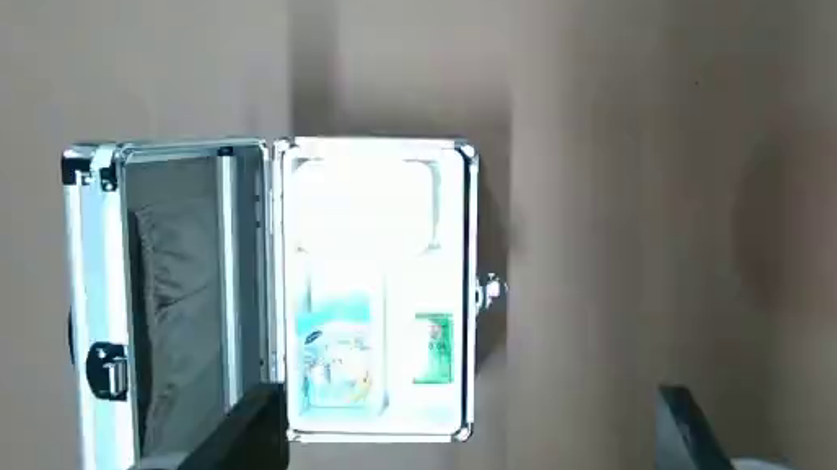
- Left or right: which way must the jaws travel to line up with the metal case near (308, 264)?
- left
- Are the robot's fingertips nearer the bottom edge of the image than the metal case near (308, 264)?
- yes
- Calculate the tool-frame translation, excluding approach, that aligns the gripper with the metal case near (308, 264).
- 17.0 cm left, 6.0 cm down
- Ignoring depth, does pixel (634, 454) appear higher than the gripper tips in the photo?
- no
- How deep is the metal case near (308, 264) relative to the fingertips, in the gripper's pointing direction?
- 37.7 cm
